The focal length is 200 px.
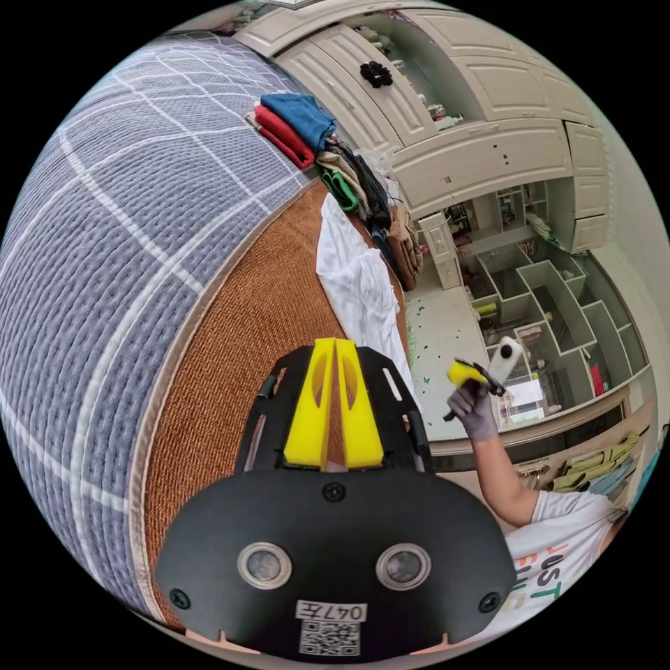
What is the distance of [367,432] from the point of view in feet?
0.232

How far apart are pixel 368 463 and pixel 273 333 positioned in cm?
25.3

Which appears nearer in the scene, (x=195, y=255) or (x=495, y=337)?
(x=195, y=255)

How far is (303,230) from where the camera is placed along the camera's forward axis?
430mm

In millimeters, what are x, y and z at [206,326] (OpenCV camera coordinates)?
(-150, -16, 195)

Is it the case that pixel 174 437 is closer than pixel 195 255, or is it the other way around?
pixel 174 437

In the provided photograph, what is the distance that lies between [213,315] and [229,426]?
0.130 m

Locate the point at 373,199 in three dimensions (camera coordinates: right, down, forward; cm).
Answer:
(16.1, -63.1, 73.3)

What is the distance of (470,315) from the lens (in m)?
1.935

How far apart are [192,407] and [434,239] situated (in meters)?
2.080

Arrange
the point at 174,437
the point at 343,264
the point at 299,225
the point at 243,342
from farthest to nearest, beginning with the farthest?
the point at 343,264 > the point at 299,225 > the point at 243,342 > the point at 174,437

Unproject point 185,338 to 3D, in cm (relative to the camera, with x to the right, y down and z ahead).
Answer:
(-16.2, -0.3, 17.1)

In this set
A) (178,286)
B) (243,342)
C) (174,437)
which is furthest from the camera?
(243,342)

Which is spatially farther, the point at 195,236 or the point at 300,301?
the point at 300,301

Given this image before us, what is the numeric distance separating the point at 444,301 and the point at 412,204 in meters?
1.228

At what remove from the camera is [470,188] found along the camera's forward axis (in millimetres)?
1129

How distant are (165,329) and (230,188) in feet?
0.937

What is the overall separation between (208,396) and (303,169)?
0.704 meters

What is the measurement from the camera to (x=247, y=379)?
0.228 metres

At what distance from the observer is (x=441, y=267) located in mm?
1932

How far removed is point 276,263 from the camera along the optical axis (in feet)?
1.085

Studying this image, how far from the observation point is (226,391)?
0.659 feet

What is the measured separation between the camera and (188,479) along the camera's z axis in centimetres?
13.0
